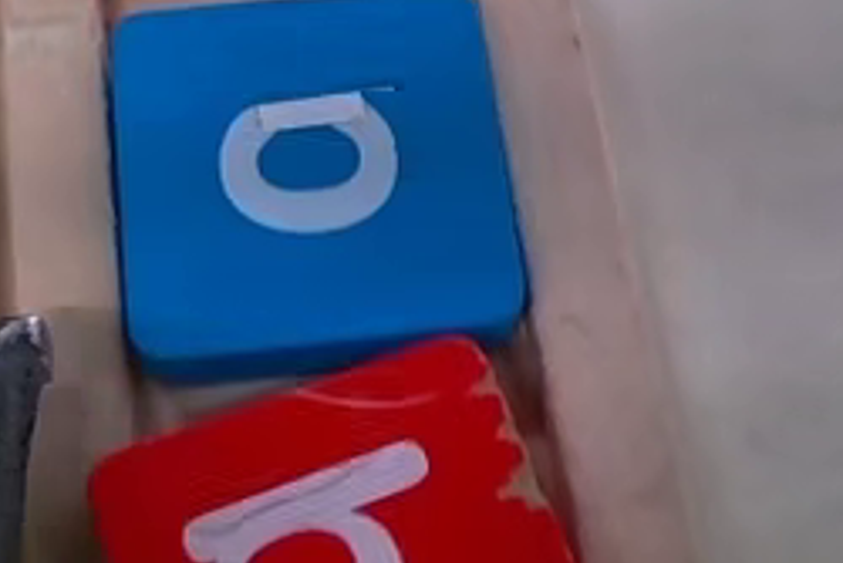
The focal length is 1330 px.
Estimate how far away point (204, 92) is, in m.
0.11
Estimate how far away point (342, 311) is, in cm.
10.1
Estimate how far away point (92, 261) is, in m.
0.10
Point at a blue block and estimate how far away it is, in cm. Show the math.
Position in the image: (311, 170)
Endpoints: (118, 202), (507, 166)
Size in the image = √((507 − 118)² + (202 − 166)²) = 391 px
Actual size ≈ 3.1 cm
Distance from the camera = focal length × actual size / size in the image = 1330 × 3.1 / 391 = 10.5 cm
